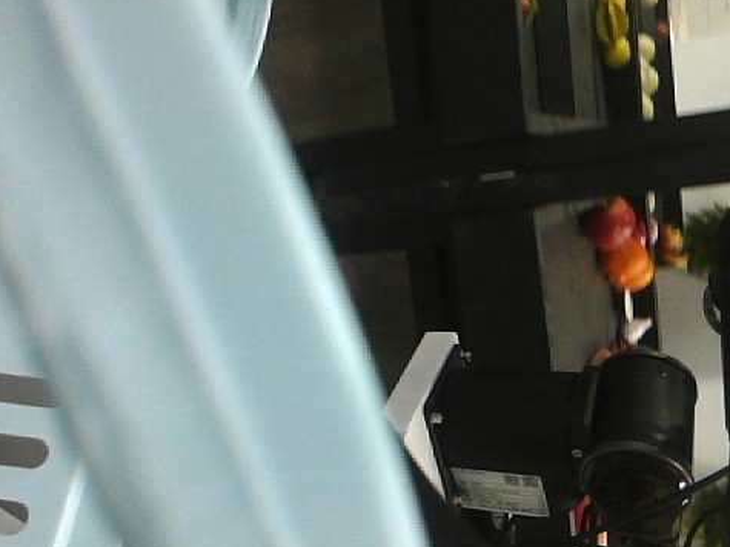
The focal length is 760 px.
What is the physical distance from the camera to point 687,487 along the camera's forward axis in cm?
41.9

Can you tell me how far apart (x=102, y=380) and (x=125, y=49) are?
0.177ft

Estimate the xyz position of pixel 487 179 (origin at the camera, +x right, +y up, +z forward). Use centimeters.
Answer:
(15.0, 11.6, 94.5)

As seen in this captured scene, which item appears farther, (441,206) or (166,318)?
(441,206)

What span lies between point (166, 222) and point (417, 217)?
946 millimetres

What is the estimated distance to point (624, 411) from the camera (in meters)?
0.449

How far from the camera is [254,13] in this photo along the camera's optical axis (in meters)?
0.267

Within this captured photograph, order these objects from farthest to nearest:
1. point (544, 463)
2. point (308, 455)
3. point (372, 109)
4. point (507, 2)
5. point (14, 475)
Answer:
1. point (372, 109)
2. point (507, 2)
3. point (544, 463)
4. point (14, 475)
5. point (308, 455)

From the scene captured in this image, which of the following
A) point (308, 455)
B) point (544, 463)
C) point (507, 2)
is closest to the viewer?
point (308, 455)

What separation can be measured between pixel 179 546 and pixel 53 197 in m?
0.034

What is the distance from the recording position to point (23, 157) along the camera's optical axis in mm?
77

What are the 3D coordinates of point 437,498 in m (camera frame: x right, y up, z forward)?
(0.007, -0.023, 0.079)

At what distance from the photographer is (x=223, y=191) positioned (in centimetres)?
6.6

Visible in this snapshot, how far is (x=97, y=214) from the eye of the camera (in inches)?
2.68

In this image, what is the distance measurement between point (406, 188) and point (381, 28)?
0.212 m

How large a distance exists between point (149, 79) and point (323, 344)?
28mm

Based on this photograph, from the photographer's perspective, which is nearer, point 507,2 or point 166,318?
point 166,318

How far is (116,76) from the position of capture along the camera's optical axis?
68 mm

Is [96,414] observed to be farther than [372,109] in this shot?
No

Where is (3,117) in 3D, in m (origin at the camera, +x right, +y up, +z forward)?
(-0.041, 0.018, 0.084)

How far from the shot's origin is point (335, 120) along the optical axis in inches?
41.47

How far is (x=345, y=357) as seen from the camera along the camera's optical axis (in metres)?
0.065

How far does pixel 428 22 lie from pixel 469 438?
600mm
